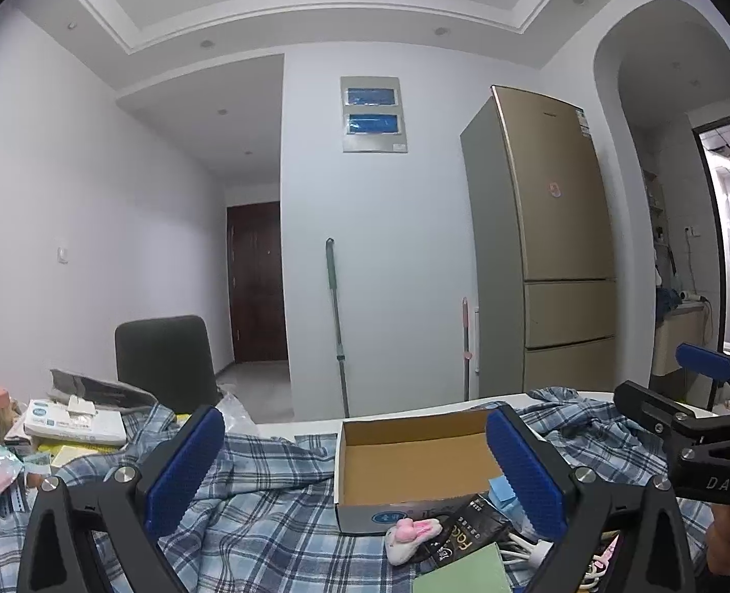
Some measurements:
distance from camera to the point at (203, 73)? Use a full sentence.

The depth of the point at (203, 73) is 1465 mm.

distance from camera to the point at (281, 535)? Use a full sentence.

The depth of the point at (281, 535) is 222 mm.

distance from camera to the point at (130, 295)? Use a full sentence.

The depth of the point at (130, 295) is 1826 mm.

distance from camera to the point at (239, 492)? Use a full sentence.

The depth of the point at (239, 492) is 273 mm.

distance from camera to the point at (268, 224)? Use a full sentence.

The depth of the point at (268, 224) is 4011 mm.

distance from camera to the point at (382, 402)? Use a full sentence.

The depth of the point at (382, 402) is 1496 mm.

